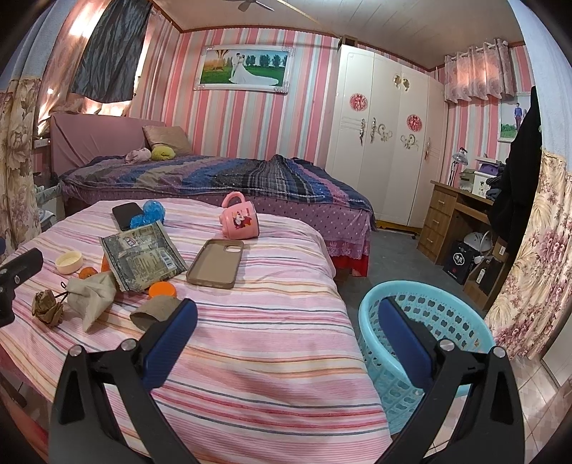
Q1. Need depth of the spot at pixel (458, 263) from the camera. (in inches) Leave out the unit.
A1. 57

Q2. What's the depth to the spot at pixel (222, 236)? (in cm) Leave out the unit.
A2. 46

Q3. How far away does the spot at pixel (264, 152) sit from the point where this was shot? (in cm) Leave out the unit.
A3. 278

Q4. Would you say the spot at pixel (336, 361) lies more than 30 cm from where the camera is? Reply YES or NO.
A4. NO.

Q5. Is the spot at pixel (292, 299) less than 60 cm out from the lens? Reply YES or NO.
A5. YES.

